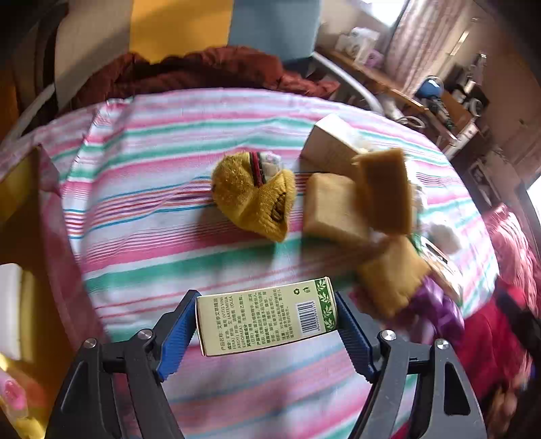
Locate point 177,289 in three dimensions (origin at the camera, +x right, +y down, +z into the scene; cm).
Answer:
(-6.6, 4.0, 14.2)

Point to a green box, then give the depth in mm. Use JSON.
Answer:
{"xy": [267, 319], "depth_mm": 91}

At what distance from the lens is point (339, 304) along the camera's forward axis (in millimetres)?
97

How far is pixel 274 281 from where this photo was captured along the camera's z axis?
16.4cm

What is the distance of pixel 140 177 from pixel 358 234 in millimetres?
219

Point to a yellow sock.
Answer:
[254,194]

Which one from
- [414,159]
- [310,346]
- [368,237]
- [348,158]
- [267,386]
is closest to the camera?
[267,386]

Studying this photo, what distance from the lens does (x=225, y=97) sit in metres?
0.28

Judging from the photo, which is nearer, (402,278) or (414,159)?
(402,278)

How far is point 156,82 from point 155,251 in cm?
38.0

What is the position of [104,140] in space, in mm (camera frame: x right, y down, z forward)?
(-210, -124, 189)

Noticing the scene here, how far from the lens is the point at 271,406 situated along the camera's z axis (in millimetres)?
115

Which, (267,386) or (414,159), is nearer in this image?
(267,386)

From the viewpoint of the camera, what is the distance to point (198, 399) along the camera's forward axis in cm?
10.7

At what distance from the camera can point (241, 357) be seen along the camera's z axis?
0.13 metres

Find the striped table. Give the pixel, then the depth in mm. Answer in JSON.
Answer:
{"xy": [142, 216], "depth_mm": 160}

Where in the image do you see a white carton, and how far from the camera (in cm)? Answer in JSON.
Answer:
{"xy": [330, 142], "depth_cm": 21.7}

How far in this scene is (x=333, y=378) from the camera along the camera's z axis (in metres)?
0.13

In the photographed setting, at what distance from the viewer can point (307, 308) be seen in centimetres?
9.6

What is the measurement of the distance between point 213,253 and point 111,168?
0.530 feet

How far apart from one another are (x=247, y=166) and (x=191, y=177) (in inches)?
2.78
